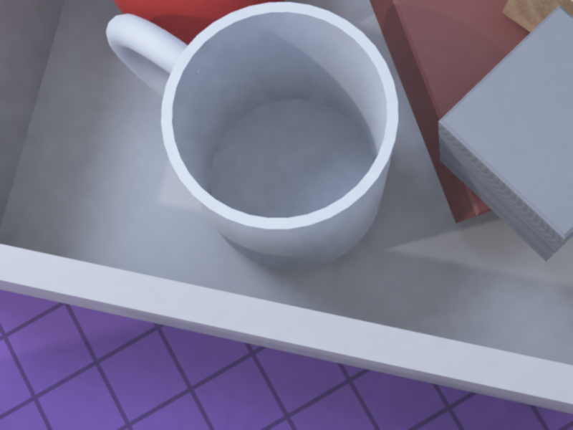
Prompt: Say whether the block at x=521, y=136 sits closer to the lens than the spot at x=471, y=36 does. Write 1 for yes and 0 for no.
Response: 1

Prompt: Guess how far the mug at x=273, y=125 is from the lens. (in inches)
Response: 12.3 in.

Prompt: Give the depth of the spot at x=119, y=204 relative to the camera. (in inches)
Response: 12.4 in.

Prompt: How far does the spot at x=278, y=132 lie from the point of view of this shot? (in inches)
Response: 12.3 in.

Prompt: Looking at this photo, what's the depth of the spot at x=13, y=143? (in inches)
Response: 12.3 in.

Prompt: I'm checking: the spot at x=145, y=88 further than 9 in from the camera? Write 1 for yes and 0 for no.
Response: 1

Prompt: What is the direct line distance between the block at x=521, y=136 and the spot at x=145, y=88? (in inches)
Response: 6.0 in.

